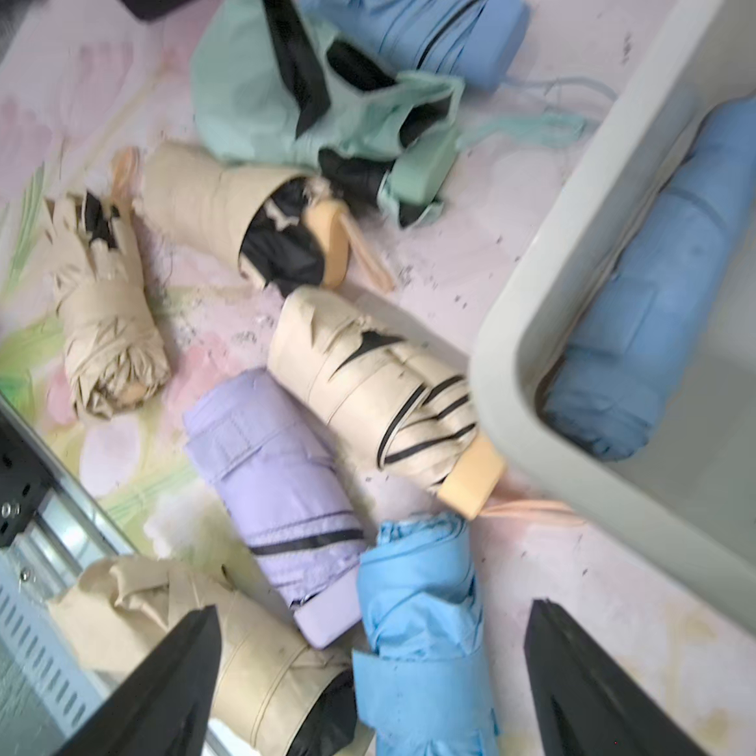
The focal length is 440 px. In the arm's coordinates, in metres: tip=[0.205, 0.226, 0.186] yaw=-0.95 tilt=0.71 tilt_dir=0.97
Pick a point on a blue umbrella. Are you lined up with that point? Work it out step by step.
Blue umbrella: at (424, 678)
Going straight down, the gripper lands at: (444, 545)
Offset right in the image ≈ -0.010 m
Offset up in the image ≈ -0.055 m
Image right, in the arm's axes = (cos(yaw), sin(yaw)) = (cos(-0.95), sin(-0.95)) = (0.582, -0.813)
Image up, in the arm's axes = (-sin(yaw), cos(yaw)) = (0.813, 0.582)
Move = offset right × image right + offset up × image up = -0.010 × (0.582, -0.813) + (-0.055) × (0.813, 0.582) = (-0.051, -0.024) m
Goal = tip + move = (0.205, 0.226) + (-0.051, -0.024) = (0.154, 0.202) m
Length of the move = √((-0.051)² + (-0.024)²) = 0.056 m
Lined up (within 0.02 m)? 0.056 ≥ 0.02, so no
